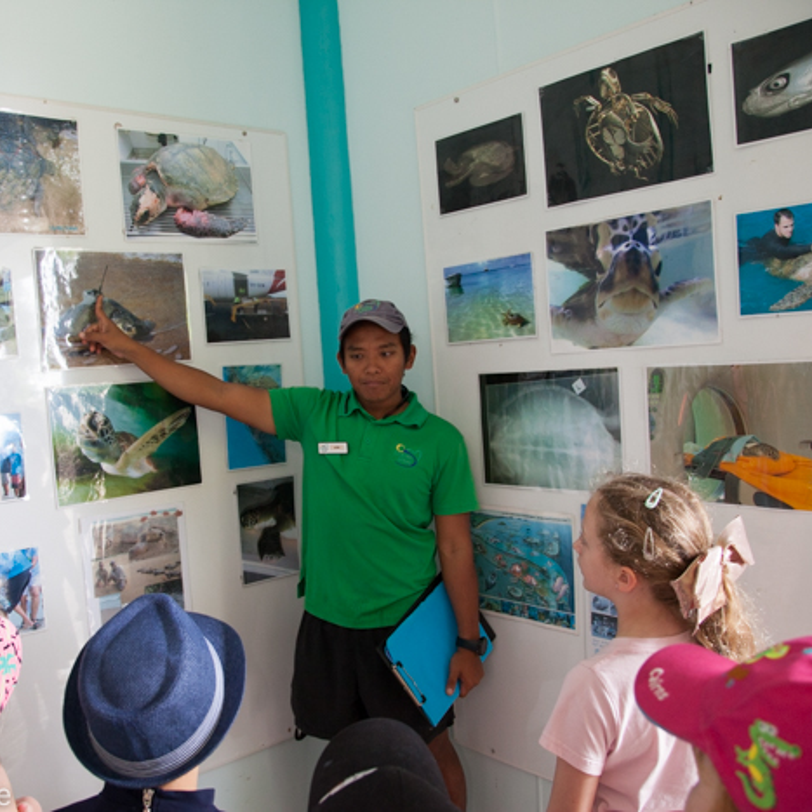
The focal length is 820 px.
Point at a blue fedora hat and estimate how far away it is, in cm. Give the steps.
Location: (153, 692)
Opposite edges: (93, 772), (212, 618)
Size in pixels = √((212 - 93)² + (772 - 618)²) = 195 px
True size ≈ 26.6 cm
Depth = focal length · true size / size in pixels = 820 · 26.6 / 195 = 111.9 cm
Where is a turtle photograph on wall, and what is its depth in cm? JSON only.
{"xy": [755, 433], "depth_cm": 158.7}
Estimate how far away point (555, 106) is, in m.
1.846
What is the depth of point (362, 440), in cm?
200.2
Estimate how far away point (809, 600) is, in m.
1.546
